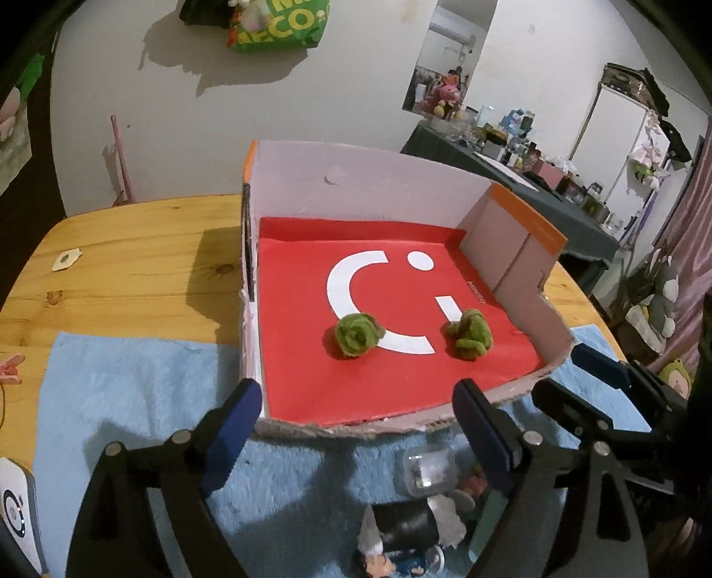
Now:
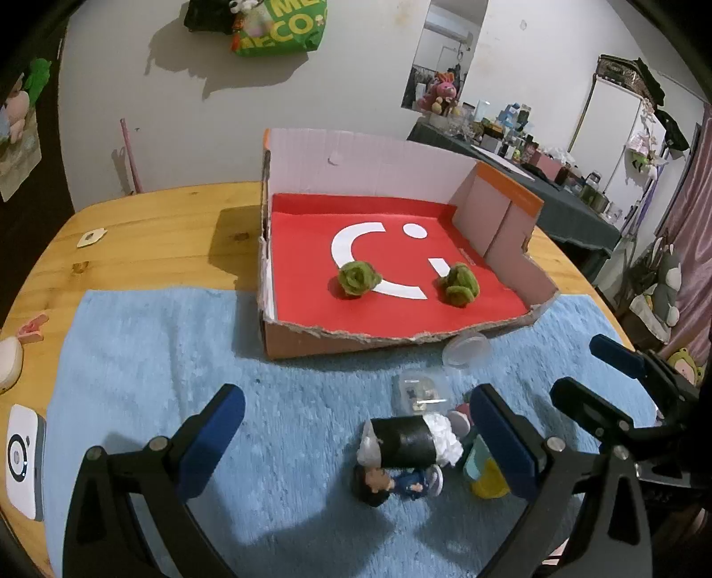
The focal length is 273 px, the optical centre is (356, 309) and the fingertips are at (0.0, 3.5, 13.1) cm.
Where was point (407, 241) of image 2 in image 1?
[412, 274]
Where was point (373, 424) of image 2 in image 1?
[374, 511]
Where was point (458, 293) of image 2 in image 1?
[470, 348]
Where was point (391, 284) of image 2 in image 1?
[395, 336]
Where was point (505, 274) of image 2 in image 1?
[517, 314]
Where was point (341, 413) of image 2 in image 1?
[339, 497]
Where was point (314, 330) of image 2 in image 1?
[309, 428]
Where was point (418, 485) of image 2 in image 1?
[419, 568]
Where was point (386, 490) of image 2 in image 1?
[387, 575]
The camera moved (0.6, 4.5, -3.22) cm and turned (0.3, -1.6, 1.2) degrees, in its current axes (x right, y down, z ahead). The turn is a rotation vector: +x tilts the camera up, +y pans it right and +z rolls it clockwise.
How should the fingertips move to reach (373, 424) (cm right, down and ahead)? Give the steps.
In image 1: (374, 511)
Lens distortion: too large to triangulate
Depth by eye ≈ 15.2 cm
Right of the camera ≈ 1.0 cm
Down from the camera ≈ 6.8 cm
From the fingertips = (right, down, depth) - fingertips = (1.0, 6.8, 15.2) - (0.0, 3.5, 13.1) = (1.0, 3.3, 2.1) cm
Is that point where the fingertips would close? no
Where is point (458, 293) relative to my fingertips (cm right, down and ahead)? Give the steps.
In image 1: (470, 348)
Lens distortion: small
Corrected for the turn = (470, 348) rotated by (-0.3, 1.6, -1.2) degrees = (480, 347)
Disparity in y = 347 - 293 = 54 px
Pixels from centre = 347 - 309 = 38 px
Depth = (focal length * move down - pixels from centre * move ahead) / disparity = (273 * 4.5 - 38 * (-3.22)) / 54 = (1228.5 - (-122.36)) / 54 = 1350.86 / 54 = 25.0 cm
Right of the camera ≈ 9.9 cm
Down from the camera ≈ -1.5 cm
From the fingertips = (right, down, depth) - fingertips = (9.9, -1.5, 25.0) - (0.0, 3.5, 13.1) = (9.9, -5.0, 11.9) cm
Is that point where the fingertips would close? no
